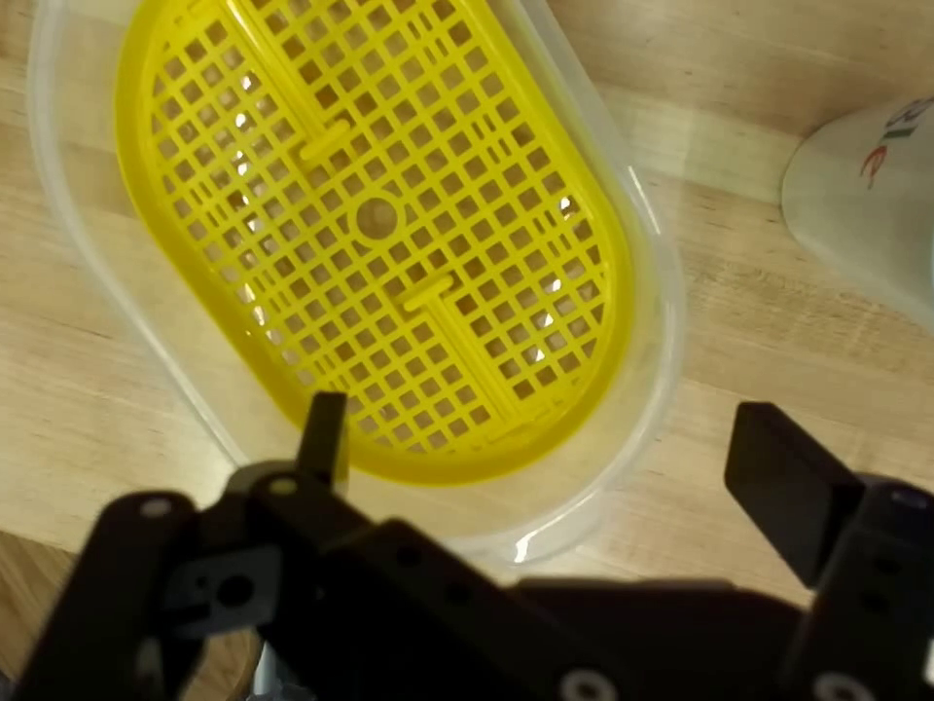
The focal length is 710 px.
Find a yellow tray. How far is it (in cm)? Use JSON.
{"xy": [376, 210], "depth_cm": 29.1}
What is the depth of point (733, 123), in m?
0.28
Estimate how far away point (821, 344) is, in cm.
29.5
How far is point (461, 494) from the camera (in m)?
0.32
